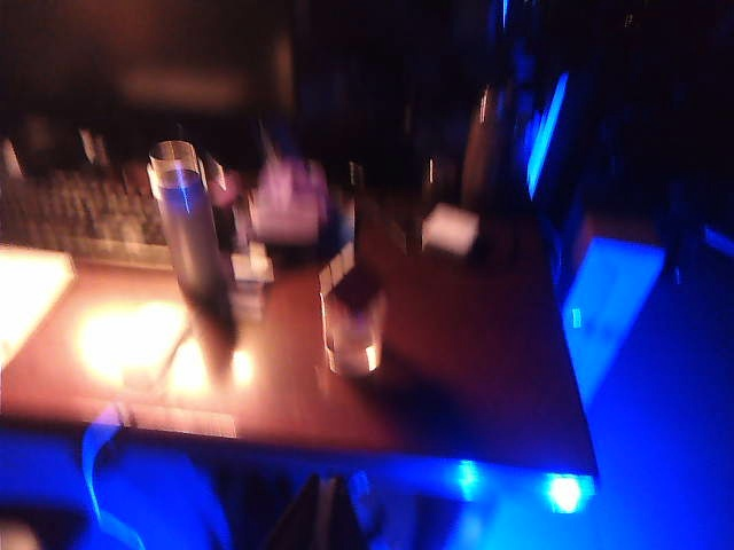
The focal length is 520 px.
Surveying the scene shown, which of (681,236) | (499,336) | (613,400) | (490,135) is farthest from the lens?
(681,236)

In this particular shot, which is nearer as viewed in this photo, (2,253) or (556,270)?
(2,253)

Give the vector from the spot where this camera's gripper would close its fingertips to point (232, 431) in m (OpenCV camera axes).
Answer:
(-0.153, 0.137, 0.492)

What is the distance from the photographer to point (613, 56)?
112.9cm

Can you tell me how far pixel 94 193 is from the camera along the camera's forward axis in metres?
0.87

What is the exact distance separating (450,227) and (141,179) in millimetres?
559

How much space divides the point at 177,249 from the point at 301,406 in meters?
0.27

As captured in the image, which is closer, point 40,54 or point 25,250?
point 25,250

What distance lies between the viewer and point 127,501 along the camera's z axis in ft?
3.92

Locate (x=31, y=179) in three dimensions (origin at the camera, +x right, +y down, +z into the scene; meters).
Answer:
(-0.589, -0.166, 0.892)

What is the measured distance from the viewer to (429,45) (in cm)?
111.4

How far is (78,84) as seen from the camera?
92.7 centimetres

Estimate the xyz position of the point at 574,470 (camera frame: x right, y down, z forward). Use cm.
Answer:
(21.5, 21.2, 57.2)

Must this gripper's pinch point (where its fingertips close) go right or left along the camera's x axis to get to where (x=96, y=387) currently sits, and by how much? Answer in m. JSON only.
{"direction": "left", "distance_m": 0.323}

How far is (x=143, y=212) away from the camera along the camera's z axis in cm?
84.5

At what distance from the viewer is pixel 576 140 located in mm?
1189

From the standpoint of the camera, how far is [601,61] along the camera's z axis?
3.688 feet

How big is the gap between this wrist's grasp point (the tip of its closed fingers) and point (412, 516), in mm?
1153

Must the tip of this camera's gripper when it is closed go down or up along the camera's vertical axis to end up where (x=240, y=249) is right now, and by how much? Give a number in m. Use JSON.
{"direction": "up", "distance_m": 0.081}

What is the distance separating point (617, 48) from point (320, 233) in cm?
78.1

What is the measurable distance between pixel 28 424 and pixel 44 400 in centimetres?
3.1

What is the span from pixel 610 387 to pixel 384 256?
3.595ft

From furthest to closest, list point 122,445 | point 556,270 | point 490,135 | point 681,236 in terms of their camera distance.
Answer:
point 681,236 → point 556,270 → point 490,135 → point 122,445

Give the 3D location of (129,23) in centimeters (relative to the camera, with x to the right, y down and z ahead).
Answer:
(-40.2, -41.1, 84.8)

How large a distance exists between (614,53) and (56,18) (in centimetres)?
107.2

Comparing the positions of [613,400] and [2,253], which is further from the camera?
[613,400]

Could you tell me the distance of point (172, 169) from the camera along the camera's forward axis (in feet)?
2.11
